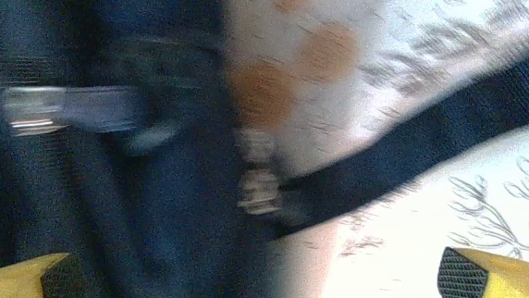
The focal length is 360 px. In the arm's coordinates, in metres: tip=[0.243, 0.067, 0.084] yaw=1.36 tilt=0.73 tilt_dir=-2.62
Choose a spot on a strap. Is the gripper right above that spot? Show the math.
Strap: pixel (505, 101)
Going straight down, the gripper lands at: (350, 221)
Error right in the picture ≈ 0.061 m
Error up in the picture ≈ 0.048 m
Picture right, in the arm's axes = (cos(yaw), sin(yaw)) = (cos(1.36), sin(1.36)) = (0.209, 0.978)
Picture up, in the arm's axes = (-sin(yaw), cos(yaw)) = (-0.978, 0.209)
Move = error right × picture right + error up × picture up = 0.061 × (0.209, 0.978) + 0.048 × (-0.978, 0.209) = (-0.034, 0.070) m
New position = tip + move = (0.243, 0.067) + (-0.034, 0.070) = (0.209, 0.137) m
Length of the move = √((-0.034)² + 0.070²) = 0.078 m
Lined up (within 0.02 m)? 0.078 ≥ 0.02, so no
